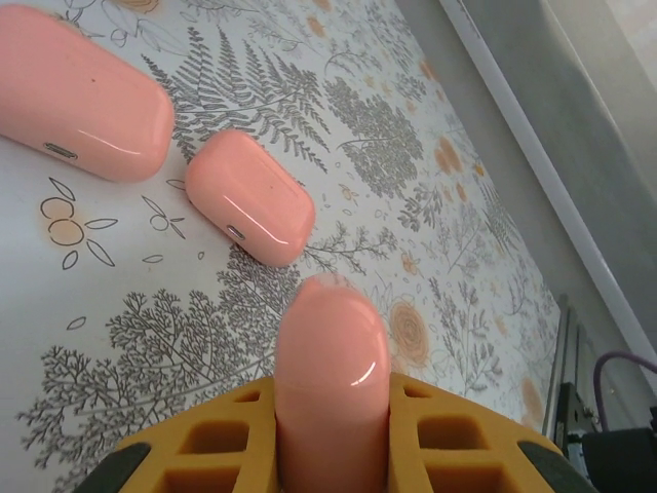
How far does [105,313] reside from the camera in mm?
122

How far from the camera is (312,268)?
0.661 feet

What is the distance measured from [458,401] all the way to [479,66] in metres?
0.671

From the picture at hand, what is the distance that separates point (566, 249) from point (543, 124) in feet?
0.646

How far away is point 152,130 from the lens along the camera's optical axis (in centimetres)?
13.6

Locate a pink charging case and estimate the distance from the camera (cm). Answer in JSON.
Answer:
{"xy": [331, 370], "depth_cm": 6.5}

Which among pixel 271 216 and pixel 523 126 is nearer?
pixel 271 216

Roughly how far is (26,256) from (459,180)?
411 millimetres

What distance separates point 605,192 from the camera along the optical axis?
59.3 cm

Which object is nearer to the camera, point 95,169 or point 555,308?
point 95,169

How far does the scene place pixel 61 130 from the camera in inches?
4.63

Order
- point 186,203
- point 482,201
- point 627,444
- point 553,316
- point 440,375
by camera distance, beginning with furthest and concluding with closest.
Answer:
point 553,316, point 482,201, point 627,444, point 440,375, point 186,203

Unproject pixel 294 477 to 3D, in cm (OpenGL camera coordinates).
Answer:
(-0.5, -3.9, -6.9)

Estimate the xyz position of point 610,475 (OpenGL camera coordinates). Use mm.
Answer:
(216, -172, -302)

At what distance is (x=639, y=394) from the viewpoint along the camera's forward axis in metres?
0.614

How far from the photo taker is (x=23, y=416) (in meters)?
0.099

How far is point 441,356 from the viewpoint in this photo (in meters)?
0.261

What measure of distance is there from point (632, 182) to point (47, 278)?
702 mm
